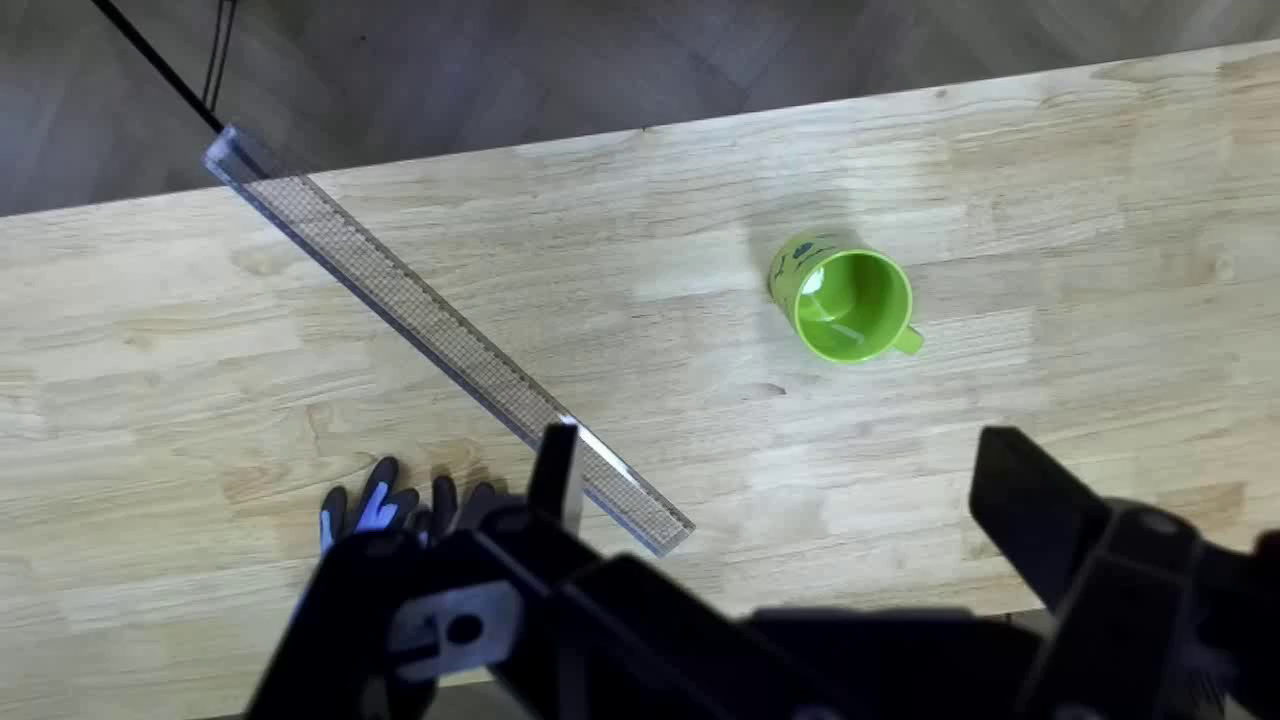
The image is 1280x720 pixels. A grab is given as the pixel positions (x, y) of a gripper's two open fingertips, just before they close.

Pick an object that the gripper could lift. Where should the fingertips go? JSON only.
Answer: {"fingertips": [[770, 306], [837, 232]]}

